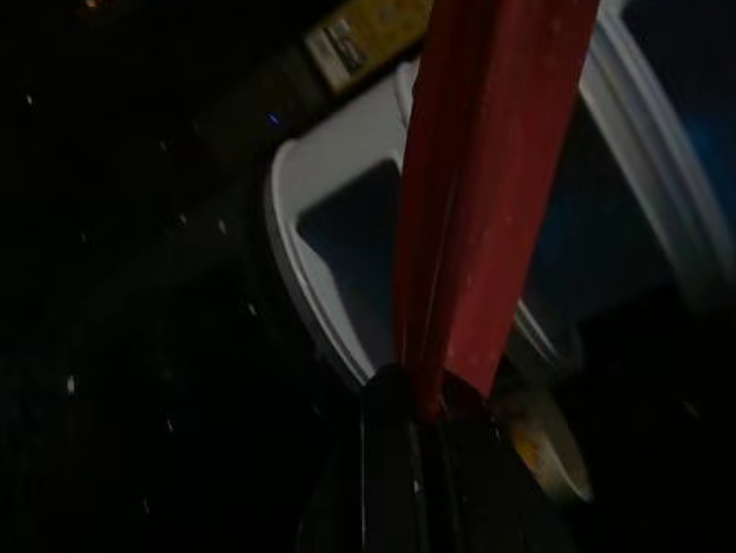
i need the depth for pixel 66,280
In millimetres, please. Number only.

257

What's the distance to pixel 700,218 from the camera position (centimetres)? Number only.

32.3

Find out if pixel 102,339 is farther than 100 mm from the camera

Yes

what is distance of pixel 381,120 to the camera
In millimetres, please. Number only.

392

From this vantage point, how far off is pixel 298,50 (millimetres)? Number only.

642

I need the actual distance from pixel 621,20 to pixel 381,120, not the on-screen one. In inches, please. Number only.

5.4

